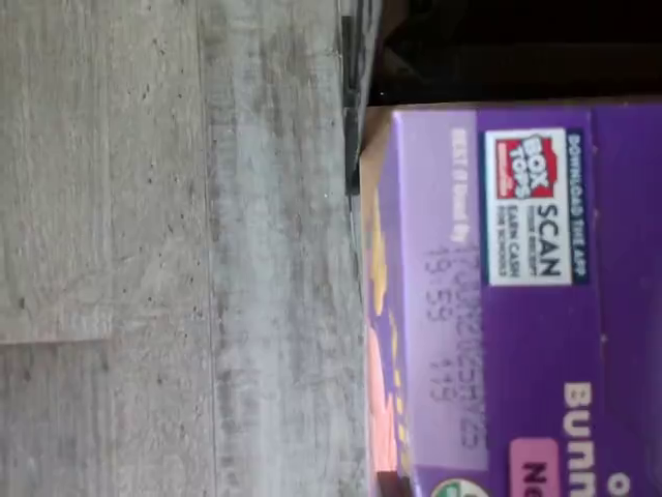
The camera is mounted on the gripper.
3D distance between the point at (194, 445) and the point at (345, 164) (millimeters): 188
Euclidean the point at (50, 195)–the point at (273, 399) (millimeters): 181
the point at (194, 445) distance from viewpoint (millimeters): 367
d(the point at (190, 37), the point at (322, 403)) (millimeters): 236
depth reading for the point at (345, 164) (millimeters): 370
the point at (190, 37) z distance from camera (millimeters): 385
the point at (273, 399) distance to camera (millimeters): 371
